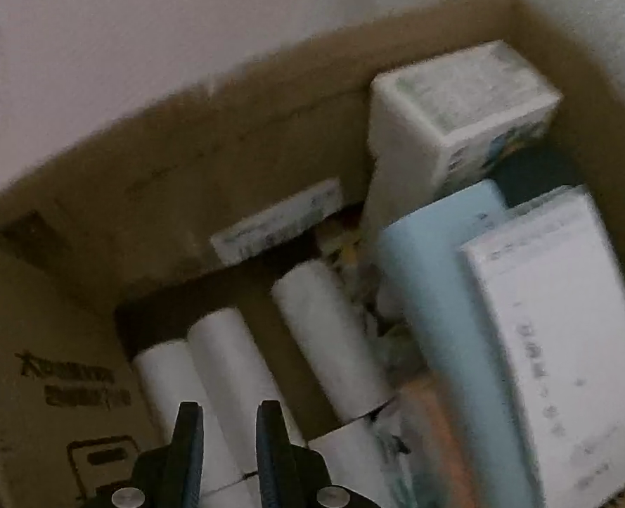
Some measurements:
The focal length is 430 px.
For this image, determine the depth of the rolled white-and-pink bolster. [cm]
I don't see a rolled white-and-pink bolster.
At which pixel can you see a white carton, and how far away, in cm?
[456, 108], 15.7 cm
Could you estimate how far the white notepad is from the camera in cm?
Maybe 14.5 cm.
Measure the straight-line distance from point [267, 103] to the brown cardboard box at pixel [55, 276]. [cm]
Close to 12.9 cm.
